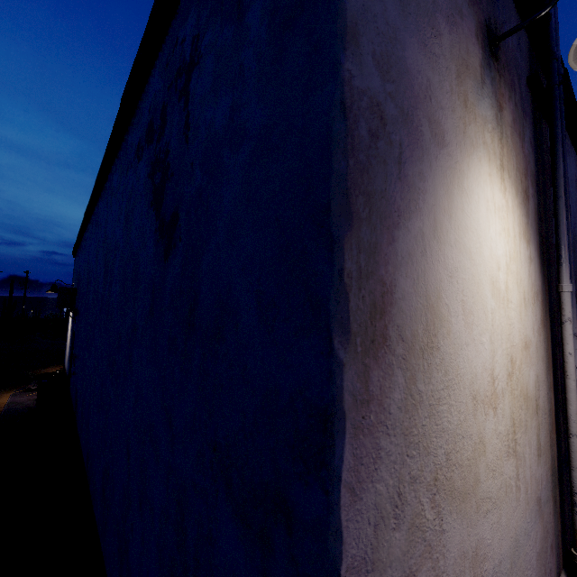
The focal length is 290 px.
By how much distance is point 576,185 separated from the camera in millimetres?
3305

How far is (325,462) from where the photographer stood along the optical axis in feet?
2.02

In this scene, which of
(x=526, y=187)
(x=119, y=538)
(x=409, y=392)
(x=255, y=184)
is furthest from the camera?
(x=119, y=538)

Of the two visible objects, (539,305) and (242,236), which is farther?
(539,305)

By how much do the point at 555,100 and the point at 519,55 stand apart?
16.0 inches

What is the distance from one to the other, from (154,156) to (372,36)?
180cm

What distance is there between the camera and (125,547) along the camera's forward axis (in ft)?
5.98

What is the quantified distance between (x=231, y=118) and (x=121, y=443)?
2.34m

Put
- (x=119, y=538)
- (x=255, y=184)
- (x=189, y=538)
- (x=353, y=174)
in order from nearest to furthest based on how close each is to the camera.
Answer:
(x=353, y=174) → (x=255, y=184) → (x=189, y=538) → (x=119, y=538)

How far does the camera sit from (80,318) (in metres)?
6.27

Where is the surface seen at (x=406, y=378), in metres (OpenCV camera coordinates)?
(0.32, 0.24, 0.79)

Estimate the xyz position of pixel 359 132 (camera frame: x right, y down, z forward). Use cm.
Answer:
(17, -38, 71)

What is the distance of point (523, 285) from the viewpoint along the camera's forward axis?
1.60 m

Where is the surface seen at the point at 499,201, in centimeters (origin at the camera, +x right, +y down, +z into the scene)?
(102, -42, 140)

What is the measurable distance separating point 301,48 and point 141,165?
2.12 meters

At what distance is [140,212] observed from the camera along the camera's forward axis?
7.61ft

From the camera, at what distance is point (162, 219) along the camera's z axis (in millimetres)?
1777

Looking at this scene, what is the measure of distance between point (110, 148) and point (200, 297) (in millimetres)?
3707

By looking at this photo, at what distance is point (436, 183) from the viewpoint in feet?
3.20

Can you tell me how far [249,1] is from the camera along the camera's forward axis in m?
1.09

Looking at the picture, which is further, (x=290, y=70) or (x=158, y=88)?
(x=158, y=88)

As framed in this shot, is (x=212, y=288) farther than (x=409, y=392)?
Yes

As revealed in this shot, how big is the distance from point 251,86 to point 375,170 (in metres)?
0.61
